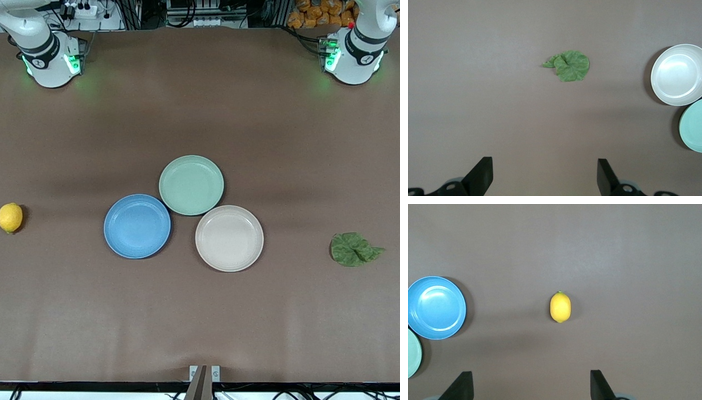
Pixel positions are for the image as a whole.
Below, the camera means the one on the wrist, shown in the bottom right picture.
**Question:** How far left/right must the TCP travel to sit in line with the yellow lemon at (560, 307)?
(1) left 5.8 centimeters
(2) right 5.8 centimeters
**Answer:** (2)

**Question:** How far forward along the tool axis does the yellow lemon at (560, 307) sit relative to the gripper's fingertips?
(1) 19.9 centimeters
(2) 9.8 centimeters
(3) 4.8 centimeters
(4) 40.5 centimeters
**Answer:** (4)

